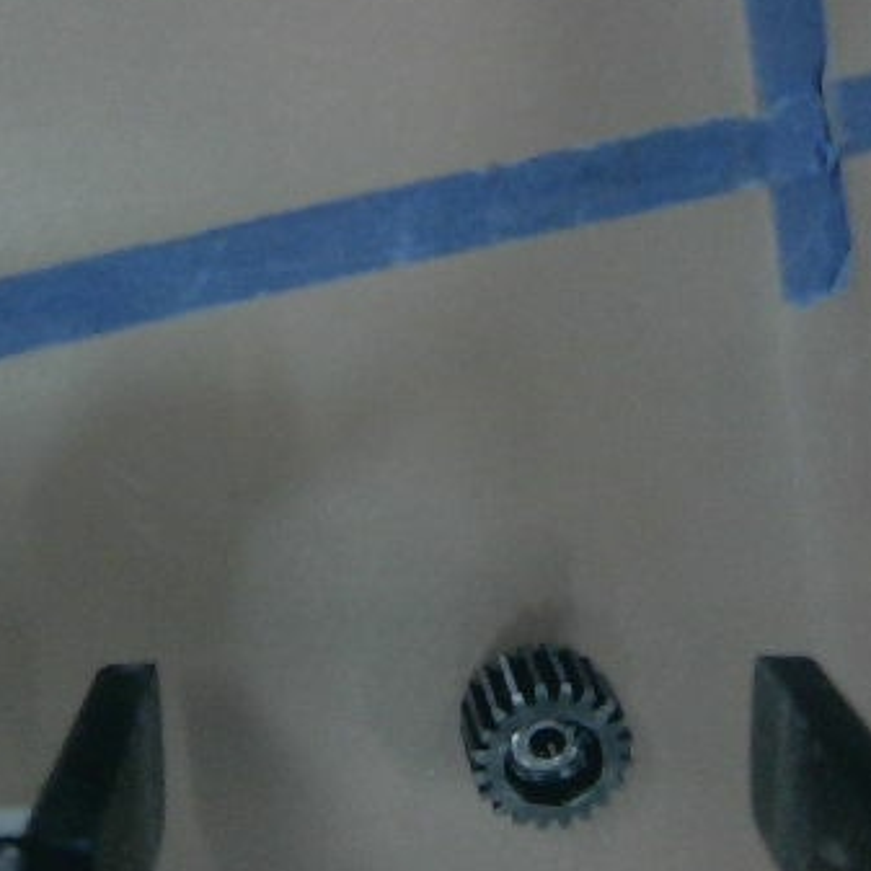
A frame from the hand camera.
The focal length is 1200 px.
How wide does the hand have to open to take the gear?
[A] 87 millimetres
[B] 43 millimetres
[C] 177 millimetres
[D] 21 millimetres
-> D
